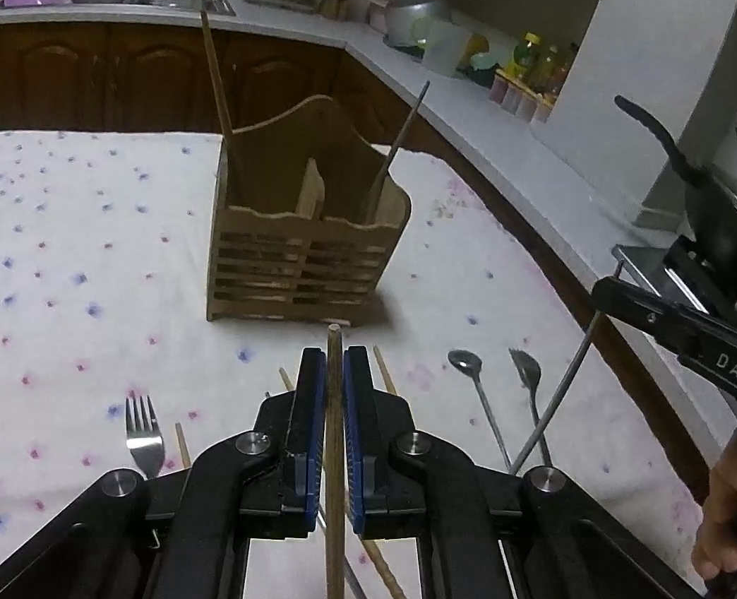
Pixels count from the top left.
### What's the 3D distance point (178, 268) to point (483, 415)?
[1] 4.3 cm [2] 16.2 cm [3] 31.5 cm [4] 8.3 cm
3

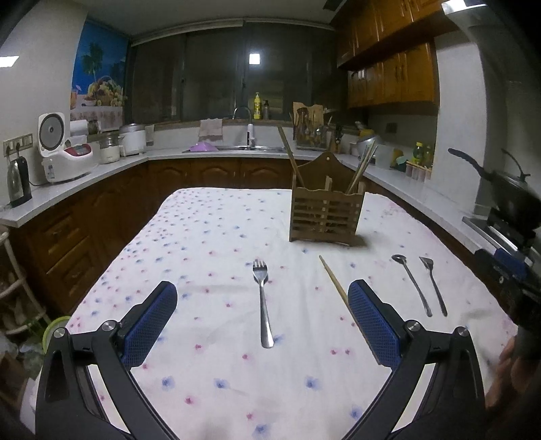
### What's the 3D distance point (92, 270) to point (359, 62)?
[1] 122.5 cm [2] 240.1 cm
2

